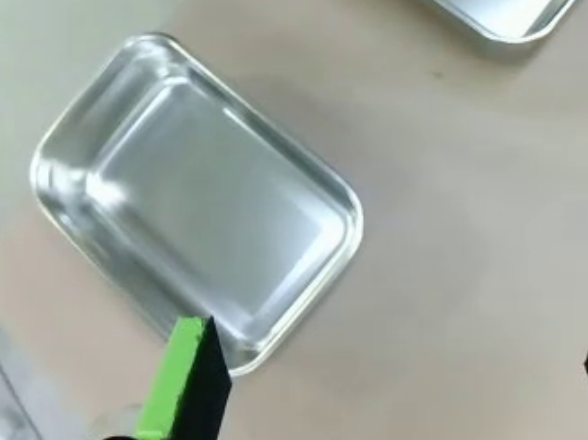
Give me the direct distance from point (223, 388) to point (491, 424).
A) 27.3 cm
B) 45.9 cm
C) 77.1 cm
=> A
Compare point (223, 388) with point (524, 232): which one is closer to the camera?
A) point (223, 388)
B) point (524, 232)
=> A
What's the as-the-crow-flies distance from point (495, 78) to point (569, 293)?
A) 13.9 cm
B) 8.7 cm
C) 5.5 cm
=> A
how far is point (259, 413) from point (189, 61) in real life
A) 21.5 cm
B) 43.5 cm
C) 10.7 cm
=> A
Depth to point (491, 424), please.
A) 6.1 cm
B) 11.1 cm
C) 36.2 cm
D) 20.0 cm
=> C
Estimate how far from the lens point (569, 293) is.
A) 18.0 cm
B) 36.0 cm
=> B
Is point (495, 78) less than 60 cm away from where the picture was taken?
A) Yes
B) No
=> A
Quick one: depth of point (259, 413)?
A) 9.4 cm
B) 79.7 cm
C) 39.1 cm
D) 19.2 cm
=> C
